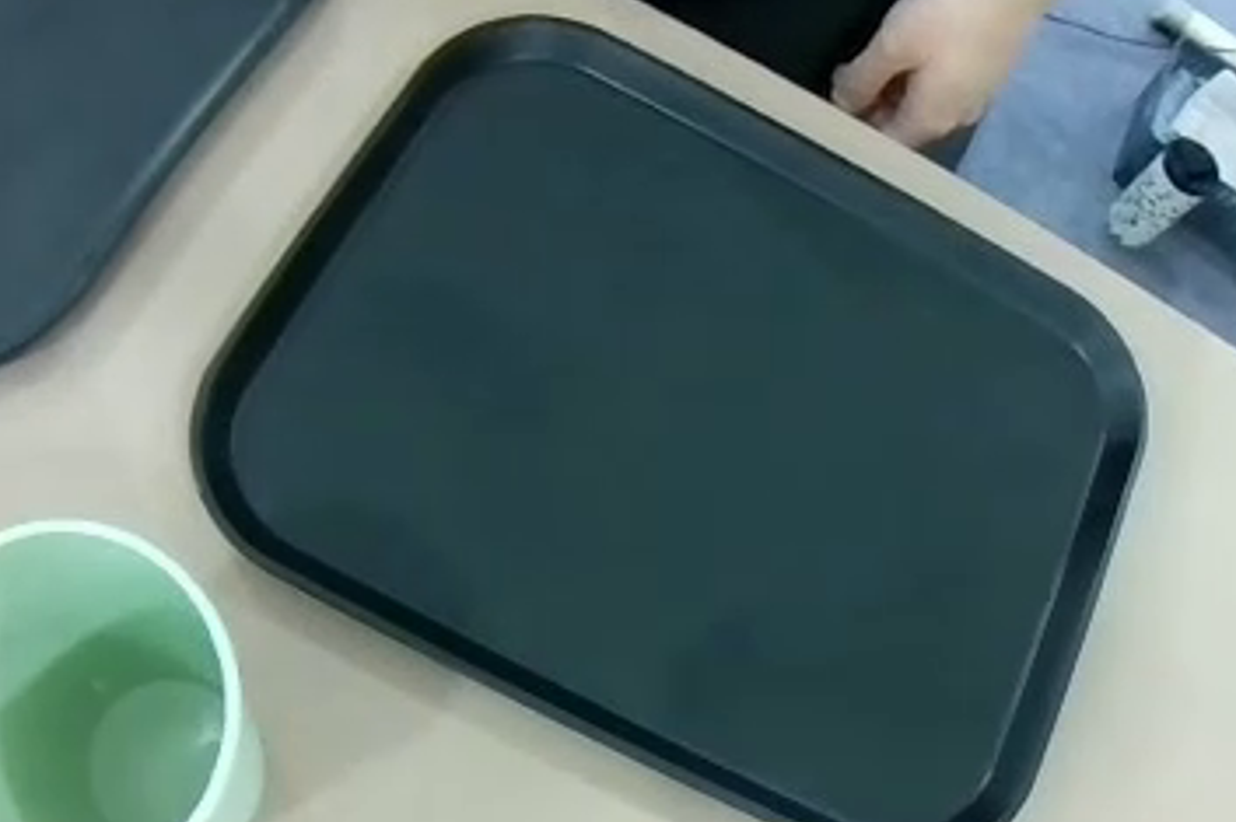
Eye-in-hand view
Operator: Quick one: depth of the tray @ 618,400?
A) 47.7 cm
B) 69.6 cm
C) 32.7 cm
Robot: A
Operator: Checking: how far is the mint-green tumbler @ 75,743 from the tray @ 618,400?
A) 10.0 cm
B) 23.5 cm
C) 15.3 cm
Robot: B
Operator: Would you mind estimating how wide the tray @ 618,400 is?
A) 71.8 cm
B) 34.4 cm
Robot: B
Operator: If I'm looking through this camera, how far away is the mint-green tumbler?
A) 35.5 cm
B) 19.2 cm
C) 10.3 cm
D) 5.6 cm
Robot: A
